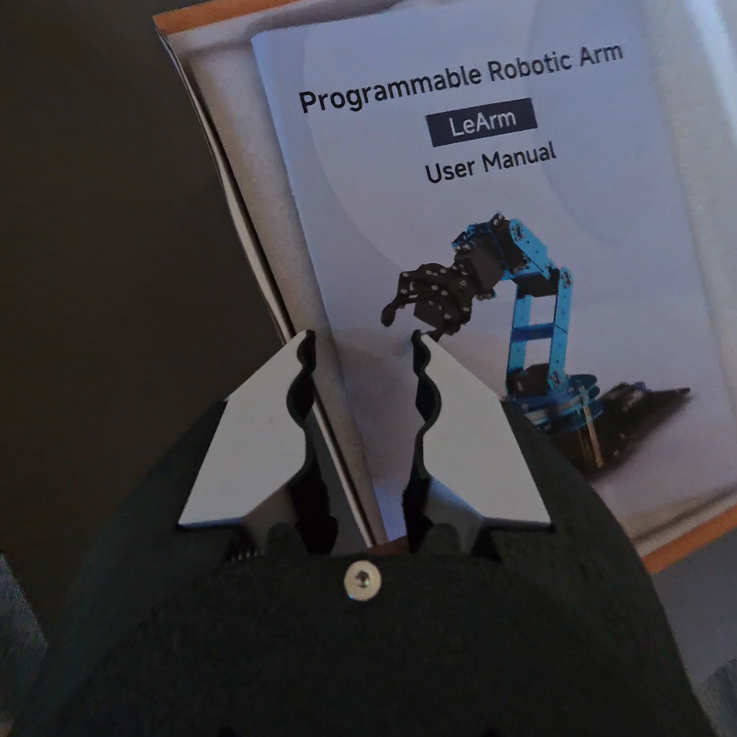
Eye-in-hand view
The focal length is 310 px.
- Where along the depth axis is pixel 295,587, counting from the camera?
A. 5 mm
B. 23 mm
C. 49 mm
D. 11 mm
- C
- Need the farther of pixel 649,184 and pixel 52,299 from the camera.
A. pixel 52,299
B. pixel 649,184
- A
- Find the distance between pixel 156,259 and pixel 52,299.
A. 29 mm
B. 70 mm
C. 45 mm
- B
- Which is nearer in depth, pixel 129,158 or pixel 386,218?
A. pixel 129,158
B. pixel 386,218
- B
- Say the depth of pixel 220,376.
A. 218 mm
B. 318 mm
- A
- how far apart pixel 129,158 and pixel 649,184
A. 211 mm
B. 88 mm
C. 326 mm
D. 136 mm
- C
- Please verify whether the lens is less than 400 mm from pixel 156,259.
A. Yes
B. No
- A
- How far do you reckon pixel 295,587 is from pixel 220,376?
A. 195 mm
B. 108 mm
C. 60 mm
- A
